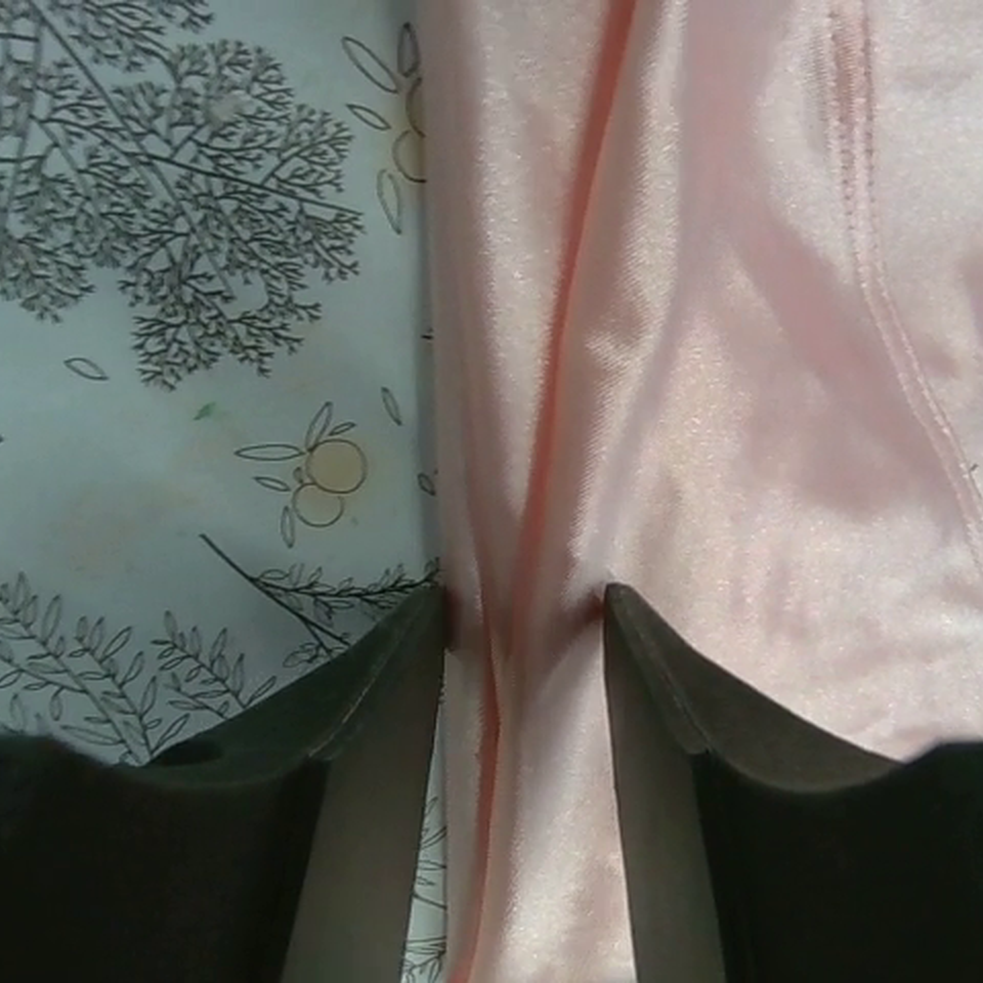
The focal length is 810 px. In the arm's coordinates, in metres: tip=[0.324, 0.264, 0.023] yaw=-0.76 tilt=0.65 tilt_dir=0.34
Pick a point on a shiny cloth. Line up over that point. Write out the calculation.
Shiny cloth: at (807, 281)
Spot straight below the gripper: (518, 600)
Gap right in the picture ~ 0.059 m
Gap up in the picture ~ 0.056 m
Picture right, in the arm's axes = (cos(yaw), sin(yaw)) = (cos(-0.76), sin(-0.76)) = (0.725, -0.689)
Picture up, in the arm's axes = (-sin(yaw), cos(yaw)) = (0.689, 0.725)
Move = gap right * picture right + gap up * picture up = 0.059 * (0.725, -0.689) + 0.056 * (0.689, 0.725) = (0.081, 0.000) m
New position = tip + move = (0.324, 0.264) + (0.081, 0.000) = (0.405, 0.264) m
Length of the move = sqrt(0.081**2 + 0.000**2) = 0.081 m
Lined up already (within 0.02 m)? 0.081 >= 0.02, so no
